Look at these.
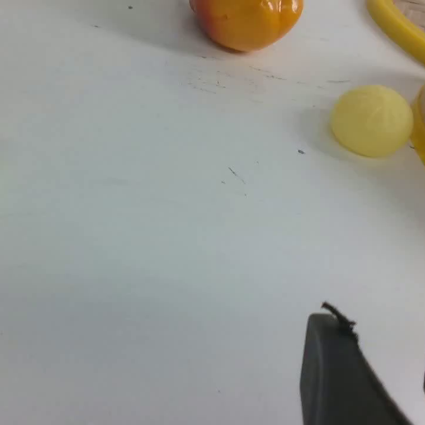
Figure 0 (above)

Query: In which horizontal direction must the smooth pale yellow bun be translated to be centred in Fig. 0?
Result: left
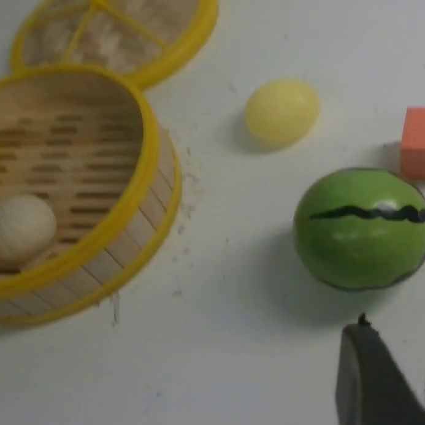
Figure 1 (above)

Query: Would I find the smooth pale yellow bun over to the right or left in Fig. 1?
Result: right
